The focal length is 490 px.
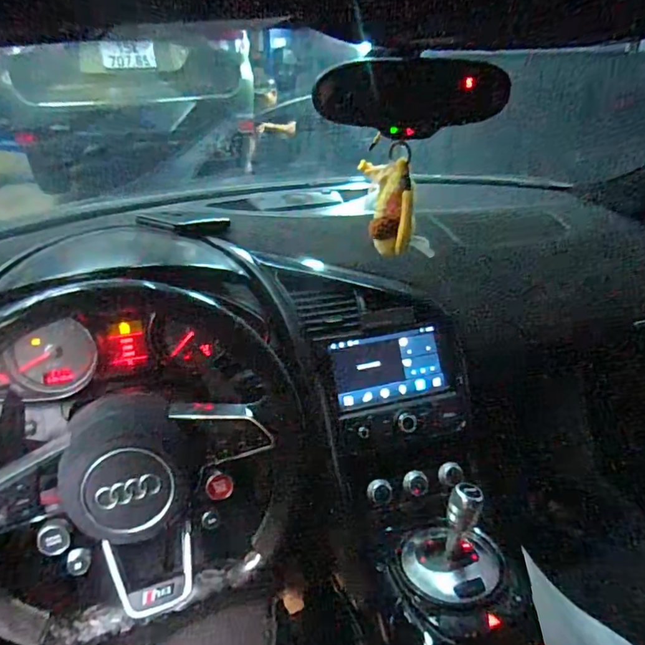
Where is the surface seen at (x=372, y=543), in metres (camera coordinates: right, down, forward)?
(0.068, 0.299, 0.665)

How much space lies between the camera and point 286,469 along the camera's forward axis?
27.27 inches

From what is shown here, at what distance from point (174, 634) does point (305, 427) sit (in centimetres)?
29.2

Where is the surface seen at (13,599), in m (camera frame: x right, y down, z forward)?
(-0.284, 0.255, 0.450)

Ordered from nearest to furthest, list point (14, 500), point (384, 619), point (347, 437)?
point (14, 500) < point (384, 619) < point (347, 437)

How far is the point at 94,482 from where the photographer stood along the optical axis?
454mm

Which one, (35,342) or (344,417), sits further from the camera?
(344,417)

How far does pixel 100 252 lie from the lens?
0.729m

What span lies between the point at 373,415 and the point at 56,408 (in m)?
0.433

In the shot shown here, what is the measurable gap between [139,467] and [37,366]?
261 millimetres

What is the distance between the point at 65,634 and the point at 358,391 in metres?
0.453

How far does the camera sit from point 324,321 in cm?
74.8

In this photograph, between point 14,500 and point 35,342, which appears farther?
point 35,342

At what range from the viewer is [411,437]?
741 millimetres

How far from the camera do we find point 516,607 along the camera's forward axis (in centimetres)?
57.3

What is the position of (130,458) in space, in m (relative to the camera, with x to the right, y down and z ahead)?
(-0.182, 0.130, 0.467)

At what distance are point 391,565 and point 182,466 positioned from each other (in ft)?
1.045

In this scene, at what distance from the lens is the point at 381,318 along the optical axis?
0.770 m

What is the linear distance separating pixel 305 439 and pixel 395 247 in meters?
0.297

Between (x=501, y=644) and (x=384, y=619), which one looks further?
(x=384, y=619)

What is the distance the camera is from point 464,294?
0.793 metres

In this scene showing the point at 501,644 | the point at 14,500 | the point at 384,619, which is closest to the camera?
the point at 14,500

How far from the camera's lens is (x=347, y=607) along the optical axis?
2.076ft
